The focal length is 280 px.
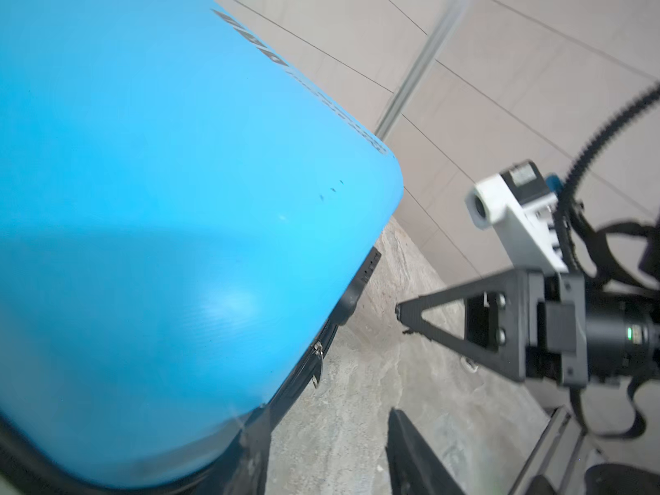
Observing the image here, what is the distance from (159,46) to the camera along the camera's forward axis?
13.1cm

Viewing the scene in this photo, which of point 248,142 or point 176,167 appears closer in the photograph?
point 176,167

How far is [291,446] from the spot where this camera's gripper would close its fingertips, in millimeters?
199

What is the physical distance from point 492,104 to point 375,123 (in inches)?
11.55

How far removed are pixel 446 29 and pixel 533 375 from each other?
79.4cm

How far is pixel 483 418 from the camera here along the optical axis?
39.2cm

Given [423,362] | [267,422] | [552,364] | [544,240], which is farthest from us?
[423,362]

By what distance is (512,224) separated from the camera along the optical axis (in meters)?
0.214

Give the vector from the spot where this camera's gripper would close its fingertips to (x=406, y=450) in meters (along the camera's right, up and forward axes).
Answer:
(0.022, 0.005, -0.019)

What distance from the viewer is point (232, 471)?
0.062 m

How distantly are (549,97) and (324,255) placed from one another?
697mm

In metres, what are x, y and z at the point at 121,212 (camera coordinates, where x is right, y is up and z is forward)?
(-0.058, 0.009, 0.077)

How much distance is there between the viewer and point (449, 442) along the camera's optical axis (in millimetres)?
335

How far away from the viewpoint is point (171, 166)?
0.093m

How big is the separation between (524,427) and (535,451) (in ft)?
0.115

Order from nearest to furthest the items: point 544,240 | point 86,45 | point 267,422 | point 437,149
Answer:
point 267,422 → point 86,45 → point 544,240 → point 437,149

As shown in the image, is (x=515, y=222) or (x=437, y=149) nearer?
(x=515, y=222)

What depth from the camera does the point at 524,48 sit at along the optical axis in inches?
23.85

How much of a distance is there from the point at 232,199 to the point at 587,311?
0.236 m

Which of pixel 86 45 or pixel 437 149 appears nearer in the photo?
pixel 86 45

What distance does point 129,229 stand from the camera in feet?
0.252

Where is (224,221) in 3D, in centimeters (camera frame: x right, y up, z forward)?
(-3.5, 0.8, 9.2)

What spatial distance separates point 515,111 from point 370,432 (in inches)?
26.27

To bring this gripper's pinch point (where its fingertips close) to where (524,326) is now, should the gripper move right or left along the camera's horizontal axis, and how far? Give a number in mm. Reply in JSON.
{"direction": "right", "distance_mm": 127}

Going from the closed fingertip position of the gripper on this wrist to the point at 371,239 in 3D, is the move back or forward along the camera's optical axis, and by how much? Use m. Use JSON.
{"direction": "forward", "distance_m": 0.066}

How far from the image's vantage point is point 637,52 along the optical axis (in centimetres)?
48.7

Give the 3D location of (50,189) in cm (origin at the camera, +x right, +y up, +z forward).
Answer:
(-7.2, 1.4, 7.2)
